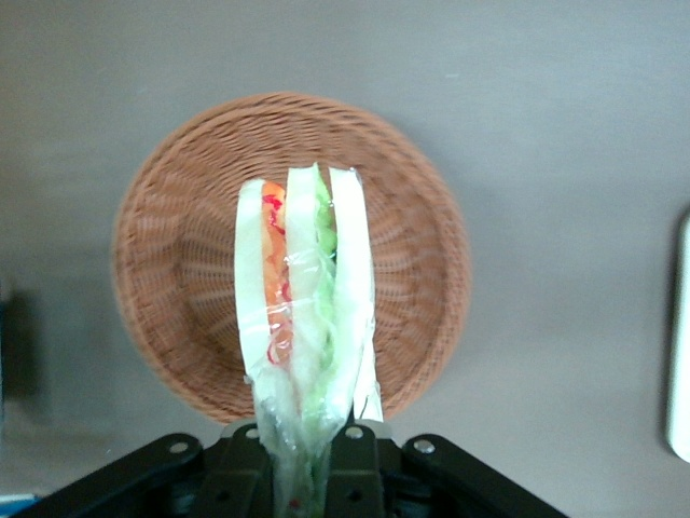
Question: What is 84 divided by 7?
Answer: 12.

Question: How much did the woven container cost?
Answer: The photo can't show its price.

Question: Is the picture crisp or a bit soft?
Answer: A bit soft.

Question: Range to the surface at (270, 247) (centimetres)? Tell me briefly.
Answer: It's roughly 15.2 cm from the lens.

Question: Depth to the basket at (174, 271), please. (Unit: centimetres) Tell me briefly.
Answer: Roughly 38.5 cm.

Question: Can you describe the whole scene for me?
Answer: A black gripper holds a sandwich in clear plastic wrapping above a round, brown wicker basket. The basket sits on a plain grey surface. Parts of other objects show at the left and right edges of the view.

